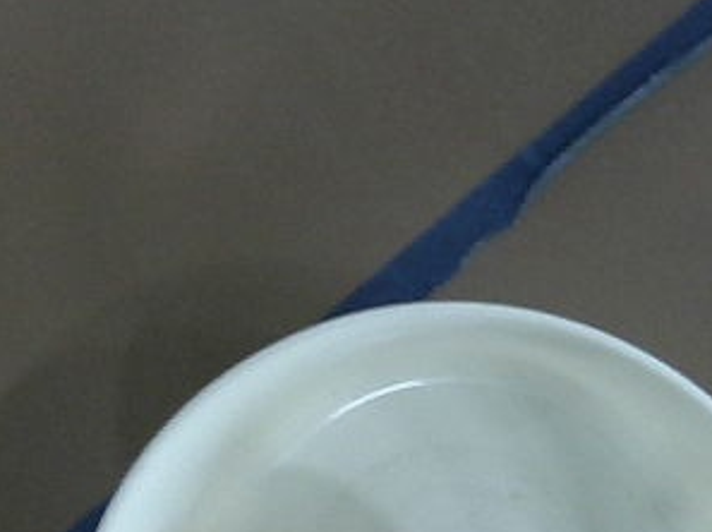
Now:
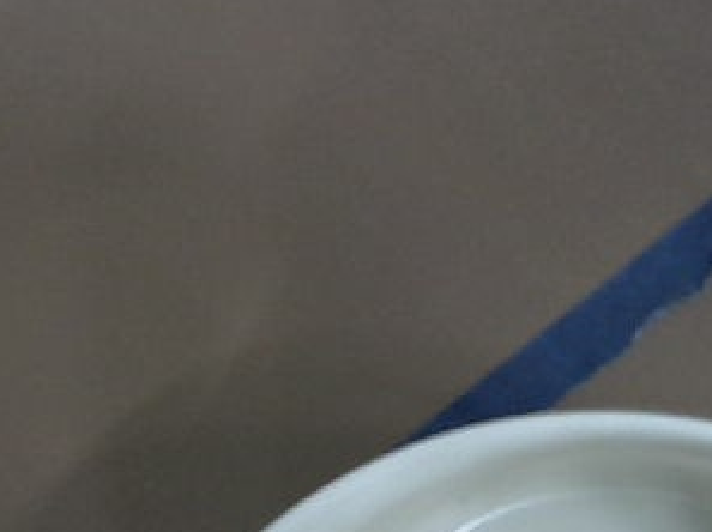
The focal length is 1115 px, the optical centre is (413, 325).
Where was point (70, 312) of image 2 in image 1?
[0, 255]
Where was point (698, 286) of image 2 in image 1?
[508, 222]
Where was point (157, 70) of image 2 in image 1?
[65, 53]
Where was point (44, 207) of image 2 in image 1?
out of view
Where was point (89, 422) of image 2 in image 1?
[20, 346]
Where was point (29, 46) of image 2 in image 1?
out of view
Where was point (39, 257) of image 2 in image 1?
out of view
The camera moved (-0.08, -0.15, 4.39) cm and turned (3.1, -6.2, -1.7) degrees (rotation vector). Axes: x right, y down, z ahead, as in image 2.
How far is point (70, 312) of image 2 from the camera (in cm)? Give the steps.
Same point in image 1: (0, 255)
Lens distortion: small
Without the rotation = (0, 255) rotated by (-3.1, 6.2, 1.7) degrees = (134, 307)
Parallax in x = 134 − 70 = 64 px
Pixels from centre = 134 − 413 = -279 px
Depth = (focal length × move right − pixels from centre × move ahead) ÷ parallax = (1115 × (-0.08) − (-279) × 4.39) ÷ 64 = (-89.2 − (-1224.81)) ÷ 64 = 1135.61 ÷ 64 = 17.7 cm
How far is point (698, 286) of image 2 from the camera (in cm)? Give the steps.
Same point in image 1: (508, 222)
Lens distortion: small
Without the rotation = (508, 222) rotated by (-3.1, 6.2, 1.7) degrees = (633, 286)
Parallax in x = 633 − 698 = -65 px
Pixels from centre = 633 − 413 = 220 px
Depth = (focal length × move right − pixels from centre × move ahead) ÷ parallax = (1115 × (-0.08) − 220 × 4.39) ÷ (-65) = (-89.2 − 965.8) ÷ (-65) = -1055 ÷ (-65) = 16.2 cm
